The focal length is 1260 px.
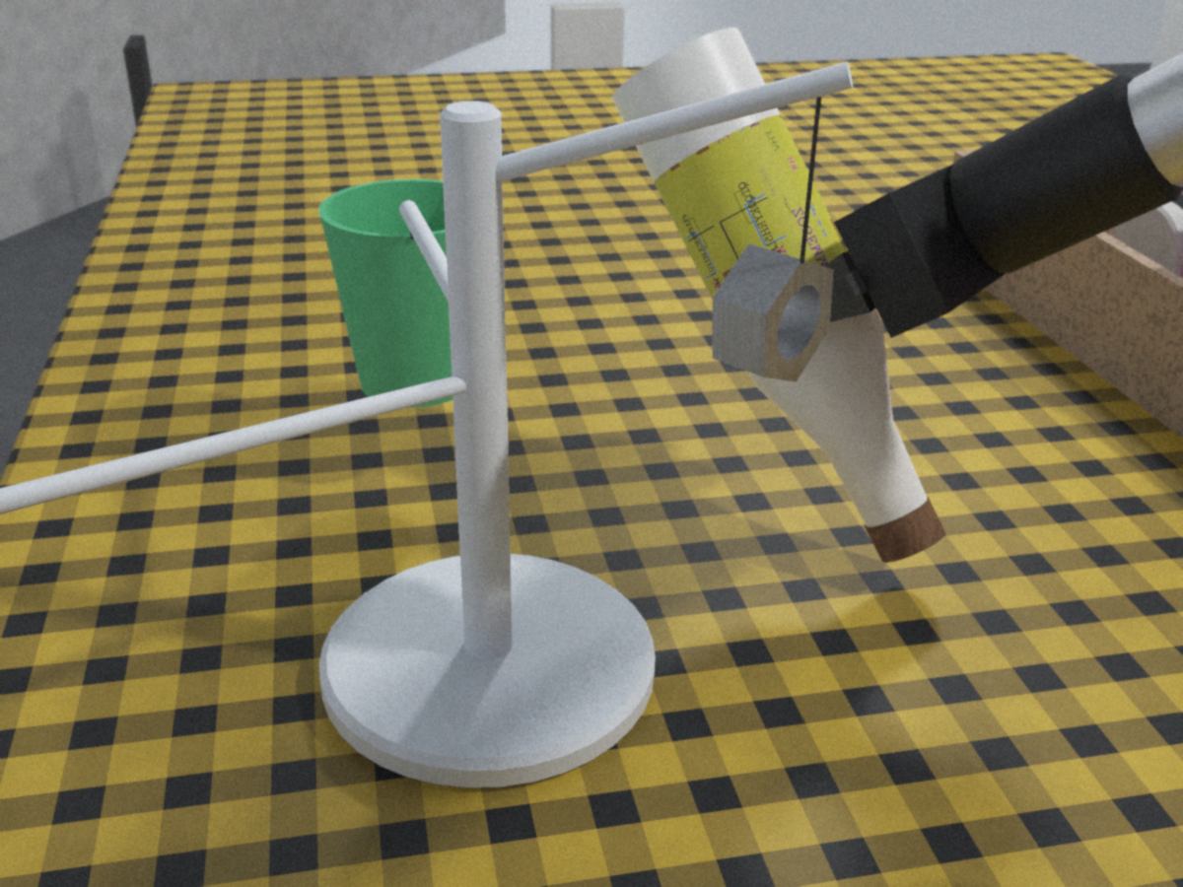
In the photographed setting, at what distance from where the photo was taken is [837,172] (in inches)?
42.07

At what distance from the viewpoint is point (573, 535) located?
586 mm

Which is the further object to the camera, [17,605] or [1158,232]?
[1158,232]

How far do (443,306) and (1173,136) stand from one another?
0.972 feet

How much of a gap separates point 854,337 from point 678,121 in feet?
0.558

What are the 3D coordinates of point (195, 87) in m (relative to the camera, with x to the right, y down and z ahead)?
(-0.405, -0.364, 1.285)

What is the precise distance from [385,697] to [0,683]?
157 millimetres

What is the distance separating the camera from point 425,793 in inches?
17.48

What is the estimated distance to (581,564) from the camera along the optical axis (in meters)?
0.566

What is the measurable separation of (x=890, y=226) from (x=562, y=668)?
0.204 metres

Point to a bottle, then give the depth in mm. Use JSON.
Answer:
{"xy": [764, 208], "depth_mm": 509}

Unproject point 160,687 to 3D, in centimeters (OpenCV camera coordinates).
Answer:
(-16.8, 9.5, 49.1)

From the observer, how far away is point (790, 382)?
521 millimetres

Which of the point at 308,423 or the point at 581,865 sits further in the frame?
the point at 581,865

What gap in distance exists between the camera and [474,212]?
39.6 centimetres

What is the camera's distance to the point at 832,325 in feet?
1.680

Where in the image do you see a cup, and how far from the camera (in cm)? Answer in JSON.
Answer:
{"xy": [389, 284], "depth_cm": 54.3}

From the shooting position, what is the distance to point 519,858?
0.419 m

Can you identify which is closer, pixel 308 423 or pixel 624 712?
pixel 308 423
